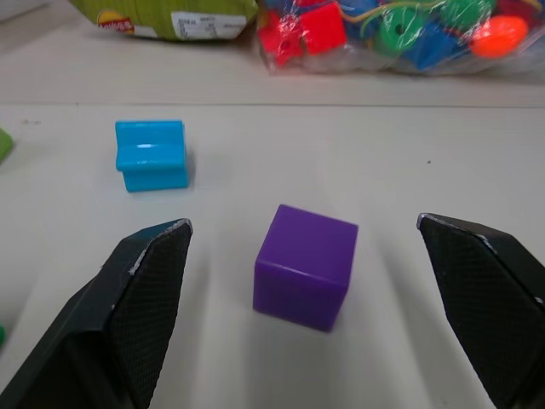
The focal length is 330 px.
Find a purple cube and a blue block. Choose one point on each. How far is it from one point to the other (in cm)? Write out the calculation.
Purple cube: at (306, 267), depth ≈ 10.1 cm
Blue block: at (152, 155), depth ≈ 15.1 cm
Difference across the image ≈ 7.7 cm
Depth difference = 15.1 − 10.1 = 5.0 cm
Straight-line distance = √(difference across the image² + depth difference²) = √(7.7² + 5.0²) = 9.2 cm
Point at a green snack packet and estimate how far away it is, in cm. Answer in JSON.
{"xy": [163, 15], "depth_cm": 27.9}
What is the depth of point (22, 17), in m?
0.349
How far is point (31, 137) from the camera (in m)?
0.188
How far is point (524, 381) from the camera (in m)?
0.062
